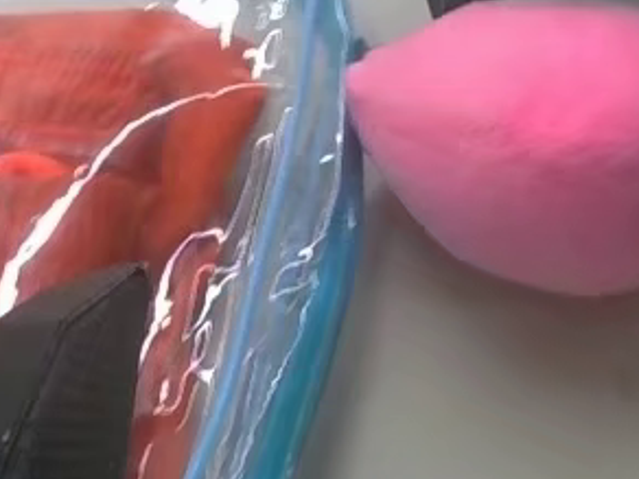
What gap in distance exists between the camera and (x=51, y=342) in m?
0.073

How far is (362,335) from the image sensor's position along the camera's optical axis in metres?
0.194

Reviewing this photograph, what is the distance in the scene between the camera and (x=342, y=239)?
0.197m

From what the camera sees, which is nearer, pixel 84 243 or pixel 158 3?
pixel 84 243

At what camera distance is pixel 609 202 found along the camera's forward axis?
15.6 cm

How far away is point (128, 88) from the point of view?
206 mm

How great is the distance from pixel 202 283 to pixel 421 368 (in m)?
0.051

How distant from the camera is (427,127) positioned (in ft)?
0.552

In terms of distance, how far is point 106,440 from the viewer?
8.3 cm

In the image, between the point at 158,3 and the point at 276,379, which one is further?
the point at 158,3

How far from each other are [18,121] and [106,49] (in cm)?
2.8

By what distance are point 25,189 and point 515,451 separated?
121 mm

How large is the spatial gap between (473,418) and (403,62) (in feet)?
0.249

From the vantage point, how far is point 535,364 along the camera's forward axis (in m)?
0.186

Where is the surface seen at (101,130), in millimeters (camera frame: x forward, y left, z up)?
(201, 51, 26)

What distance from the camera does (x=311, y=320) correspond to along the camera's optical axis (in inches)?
7.37

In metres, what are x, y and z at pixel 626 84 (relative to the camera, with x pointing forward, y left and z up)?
(0.154, -0.055, 0.028)

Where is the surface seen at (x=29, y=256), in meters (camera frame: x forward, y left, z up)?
(0.186, 0.063, -0.004)

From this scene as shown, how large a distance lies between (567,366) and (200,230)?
0.277 feet

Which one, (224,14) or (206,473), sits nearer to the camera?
(206,473)
